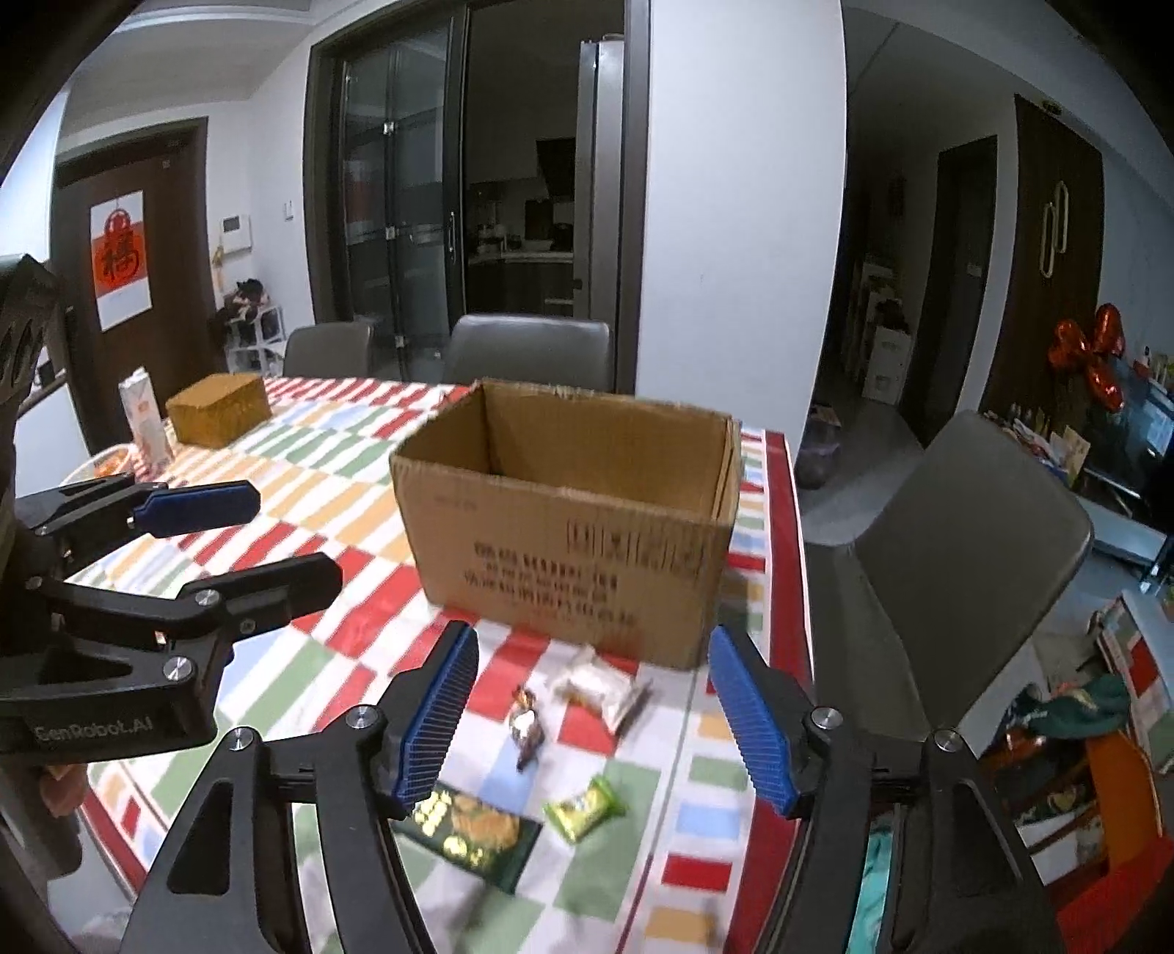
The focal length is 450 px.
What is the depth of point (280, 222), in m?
1.485
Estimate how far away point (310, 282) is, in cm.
163.6
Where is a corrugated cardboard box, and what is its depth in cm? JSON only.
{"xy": [569, 514], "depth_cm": 26.2}
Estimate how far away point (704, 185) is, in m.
1.058
